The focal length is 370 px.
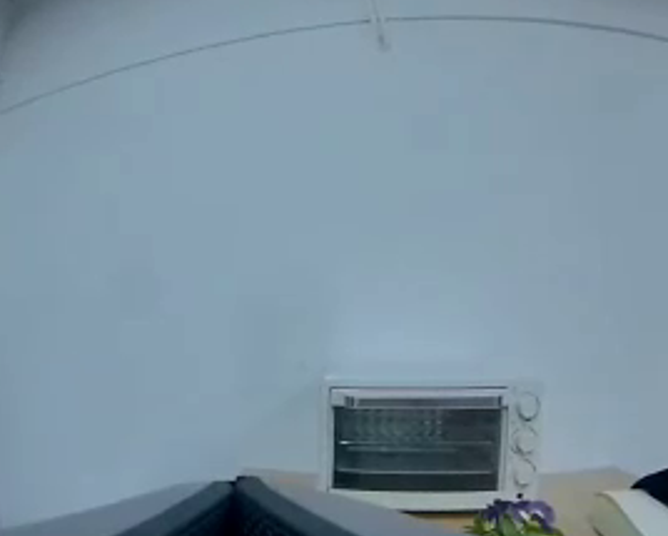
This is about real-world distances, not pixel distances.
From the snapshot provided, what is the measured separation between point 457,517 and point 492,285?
0.557m

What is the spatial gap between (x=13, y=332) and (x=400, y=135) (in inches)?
55.51

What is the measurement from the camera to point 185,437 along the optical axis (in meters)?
0.903

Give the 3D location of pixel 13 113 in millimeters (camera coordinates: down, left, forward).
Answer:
(-711, 1315, 1186)

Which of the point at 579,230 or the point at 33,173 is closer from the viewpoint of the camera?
the point at 579,230

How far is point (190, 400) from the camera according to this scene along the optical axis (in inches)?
36.43

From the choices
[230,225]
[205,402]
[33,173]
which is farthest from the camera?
[33,173]

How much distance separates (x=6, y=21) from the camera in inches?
49.90

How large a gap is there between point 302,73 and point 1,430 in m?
1.596

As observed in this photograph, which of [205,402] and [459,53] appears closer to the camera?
[205,402]

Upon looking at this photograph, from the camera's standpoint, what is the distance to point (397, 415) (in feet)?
2.172

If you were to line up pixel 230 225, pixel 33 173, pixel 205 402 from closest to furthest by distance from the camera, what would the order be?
pixel 205 402, pixel 230 225, pixel 33 173

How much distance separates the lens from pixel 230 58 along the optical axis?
1.152m

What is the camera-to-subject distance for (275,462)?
885mm

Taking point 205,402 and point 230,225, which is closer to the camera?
point 205,402

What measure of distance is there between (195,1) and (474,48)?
1006 mm

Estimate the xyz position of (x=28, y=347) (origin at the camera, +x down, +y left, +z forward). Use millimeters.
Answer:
(258, 1008, 970)

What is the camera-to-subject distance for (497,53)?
43.81 inches

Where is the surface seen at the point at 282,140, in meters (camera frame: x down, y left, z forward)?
(-0.372, 0.139, 1.073)

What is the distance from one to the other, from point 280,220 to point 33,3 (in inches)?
73.47

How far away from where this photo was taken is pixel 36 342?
0.973 metres

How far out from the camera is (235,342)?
95.5 centimetres

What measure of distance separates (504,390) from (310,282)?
20.76 inches
